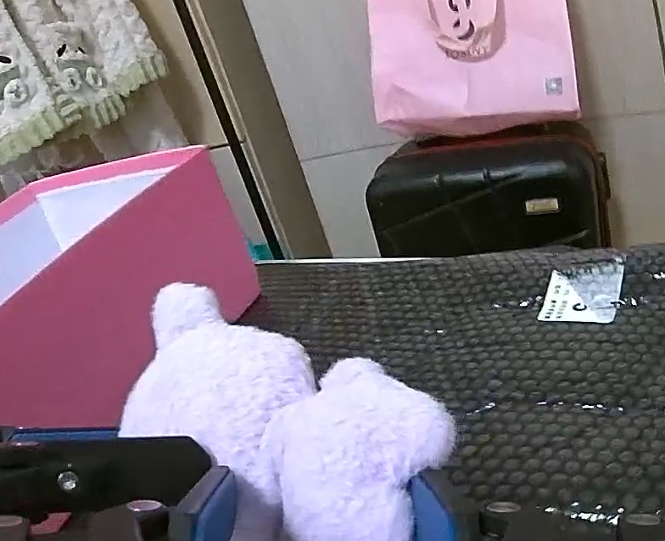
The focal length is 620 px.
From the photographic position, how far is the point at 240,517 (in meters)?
0.145

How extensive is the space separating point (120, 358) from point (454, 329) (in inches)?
7.01

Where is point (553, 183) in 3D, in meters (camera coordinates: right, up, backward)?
(0.310, 0.127, -0.853)

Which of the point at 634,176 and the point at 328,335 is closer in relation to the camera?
the point at 328,335

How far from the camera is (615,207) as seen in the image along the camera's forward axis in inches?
41.90

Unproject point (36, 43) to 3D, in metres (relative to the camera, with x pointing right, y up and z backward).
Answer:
(-0.559, 0.448, -1.067)

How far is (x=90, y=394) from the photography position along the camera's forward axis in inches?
11.93

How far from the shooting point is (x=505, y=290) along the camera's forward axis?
0.340 m

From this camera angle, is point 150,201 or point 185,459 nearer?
point 185,459

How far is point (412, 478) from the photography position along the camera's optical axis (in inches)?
5.45

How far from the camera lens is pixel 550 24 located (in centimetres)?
82.8

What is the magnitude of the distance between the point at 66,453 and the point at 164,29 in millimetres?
1319

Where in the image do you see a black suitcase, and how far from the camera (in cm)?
(488,192), 89.1 cm

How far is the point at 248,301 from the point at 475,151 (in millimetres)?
612

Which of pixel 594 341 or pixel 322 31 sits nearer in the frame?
pixel 594 341

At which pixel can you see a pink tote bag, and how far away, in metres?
(470, 38), 0.889 metres

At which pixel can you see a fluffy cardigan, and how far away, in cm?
(3, 5), 100.4 cm

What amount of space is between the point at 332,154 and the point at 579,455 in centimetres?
102.2

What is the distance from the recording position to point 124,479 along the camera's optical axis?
0.138m

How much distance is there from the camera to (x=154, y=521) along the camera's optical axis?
9.8 centimetres
